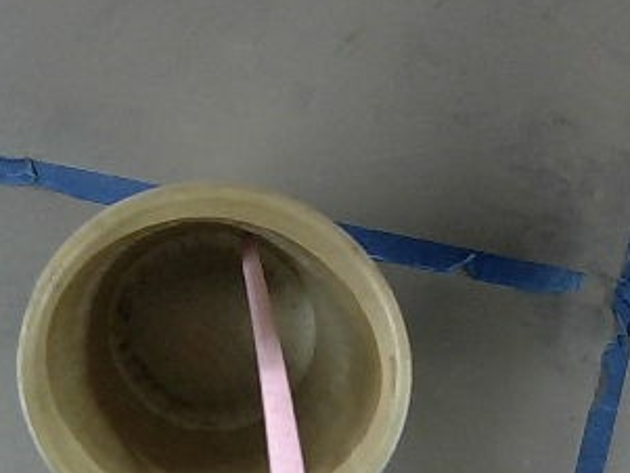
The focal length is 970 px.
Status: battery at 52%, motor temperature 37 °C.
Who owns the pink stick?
Can't tell from the photo.
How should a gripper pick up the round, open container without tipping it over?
Grip its rim gently and keep it upright.
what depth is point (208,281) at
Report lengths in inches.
11.8 inches.
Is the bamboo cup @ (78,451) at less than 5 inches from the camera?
No.
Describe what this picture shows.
A tan, round, open container with a pink stick inside it stands on a grey surface marked with strips of blue tape.
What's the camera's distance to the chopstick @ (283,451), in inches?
7.8 inches.
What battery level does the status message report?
The battery level is reported as 52%.
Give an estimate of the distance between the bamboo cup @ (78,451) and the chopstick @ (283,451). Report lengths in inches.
1.9 inches.
